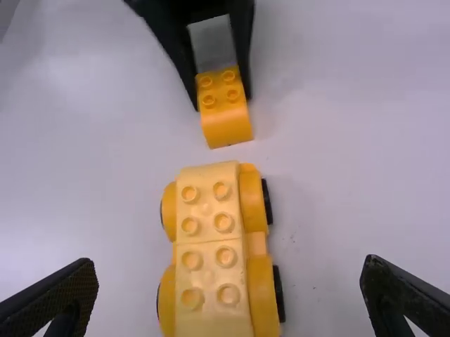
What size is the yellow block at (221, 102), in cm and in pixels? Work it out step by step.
True size: about 5.3 cm
Edges: (215, 71), (230, 145)
Size in the image = sqrt((230 - 215)^2 + (145 - 71)^2) = 76 px
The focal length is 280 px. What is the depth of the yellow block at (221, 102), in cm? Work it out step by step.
Distance from the camera = focal length * true size / size in the image = 280 * 5.3 / 76 = 19.5 cm
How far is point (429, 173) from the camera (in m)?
0.157
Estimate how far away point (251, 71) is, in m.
0.217
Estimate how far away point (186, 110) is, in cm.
21.4
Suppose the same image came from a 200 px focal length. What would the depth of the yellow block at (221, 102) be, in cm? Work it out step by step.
Distance from the camera = focal length * true size / size in the image = 200 * 5.3 / 76 = 13.9 cm
